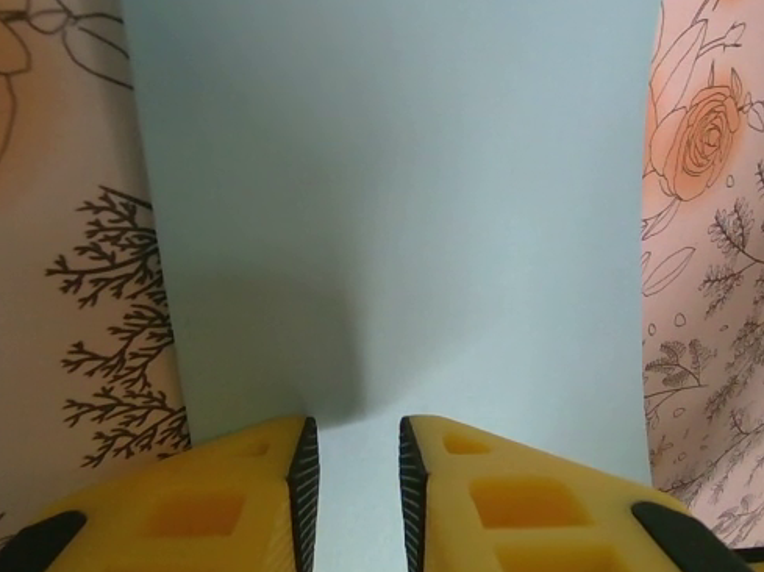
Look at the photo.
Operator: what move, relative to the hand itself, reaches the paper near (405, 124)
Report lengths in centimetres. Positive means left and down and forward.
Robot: (-0.6, -4.6, +1.3)
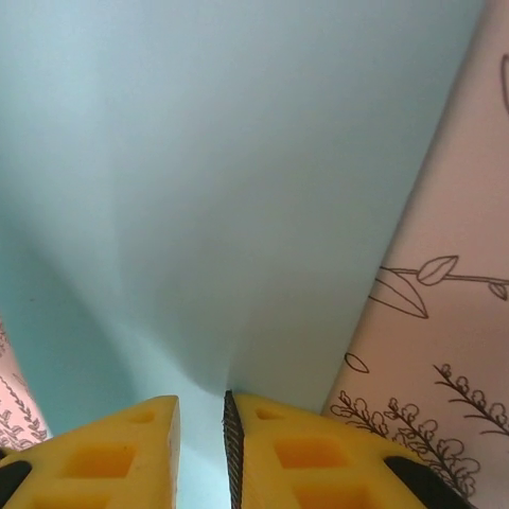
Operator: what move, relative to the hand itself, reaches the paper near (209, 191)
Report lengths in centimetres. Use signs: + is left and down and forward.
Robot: (-0.1, -4.9, +0.7)
